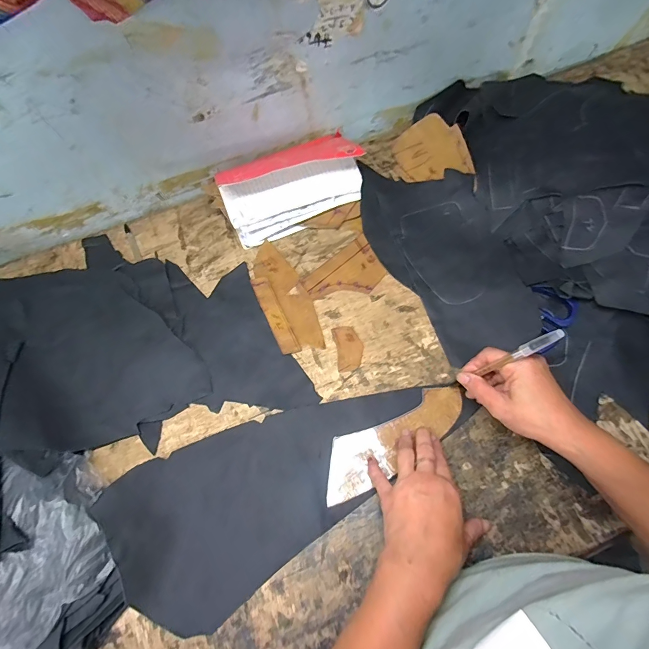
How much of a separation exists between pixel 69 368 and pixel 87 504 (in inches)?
6.49

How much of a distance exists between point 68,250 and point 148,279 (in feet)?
0.517

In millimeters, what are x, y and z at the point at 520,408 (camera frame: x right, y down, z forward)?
(181, 78, 338)

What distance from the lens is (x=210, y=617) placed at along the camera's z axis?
34.7 cm

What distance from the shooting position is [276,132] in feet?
1.832

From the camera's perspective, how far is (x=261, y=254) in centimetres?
52.2

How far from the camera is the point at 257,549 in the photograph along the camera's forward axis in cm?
37.6

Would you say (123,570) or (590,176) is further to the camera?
(590,176)

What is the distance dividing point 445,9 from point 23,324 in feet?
2.248

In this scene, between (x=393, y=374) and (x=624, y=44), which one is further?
(x=624, y=44)

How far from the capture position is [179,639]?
0.345 metres

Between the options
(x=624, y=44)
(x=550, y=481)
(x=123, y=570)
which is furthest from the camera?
(x=624, y=44)

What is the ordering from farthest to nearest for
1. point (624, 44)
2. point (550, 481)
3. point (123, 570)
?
1. point (624, 44)
2. point (550, 481)
3. point (123, 570)

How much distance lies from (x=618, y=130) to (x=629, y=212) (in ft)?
0.378

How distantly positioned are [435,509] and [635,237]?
0.384 metres

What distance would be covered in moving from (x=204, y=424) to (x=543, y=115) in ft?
2.016

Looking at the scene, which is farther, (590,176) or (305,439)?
(590,176)

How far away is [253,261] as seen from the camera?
20.46 inches

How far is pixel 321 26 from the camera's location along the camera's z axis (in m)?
0.457

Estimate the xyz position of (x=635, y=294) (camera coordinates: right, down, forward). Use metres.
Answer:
(0.350, -0.033, 0.413)

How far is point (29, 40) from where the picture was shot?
36.6 cm

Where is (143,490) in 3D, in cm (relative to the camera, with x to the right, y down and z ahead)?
(-18.9, 17.3, 38.4)

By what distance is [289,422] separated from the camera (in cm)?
42.3
